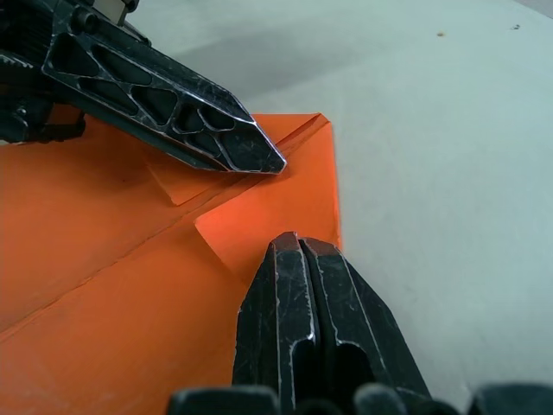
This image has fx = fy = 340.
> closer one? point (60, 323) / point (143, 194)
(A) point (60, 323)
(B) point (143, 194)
A
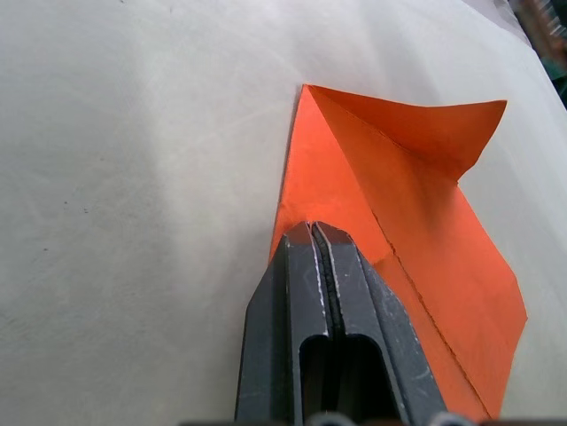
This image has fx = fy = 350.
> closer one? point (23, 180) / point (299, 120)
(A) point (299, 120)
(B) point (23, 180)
B
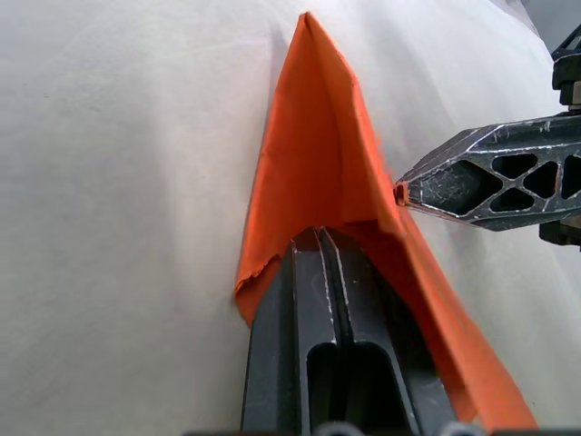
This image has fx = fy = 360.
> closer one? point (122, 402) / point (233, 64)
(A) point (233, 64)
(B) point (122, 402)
B
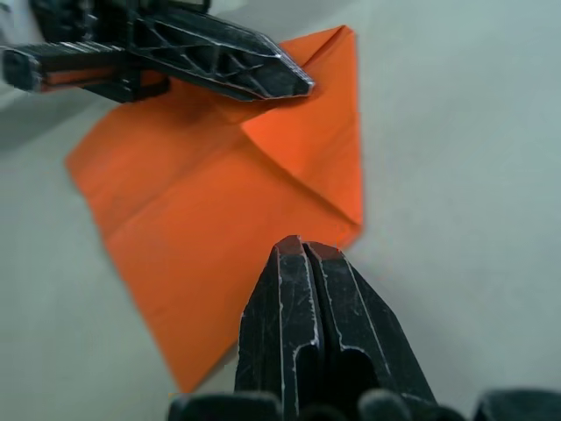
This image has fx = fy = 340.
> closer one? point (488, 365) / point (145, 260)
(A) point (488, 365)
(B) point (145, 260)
A
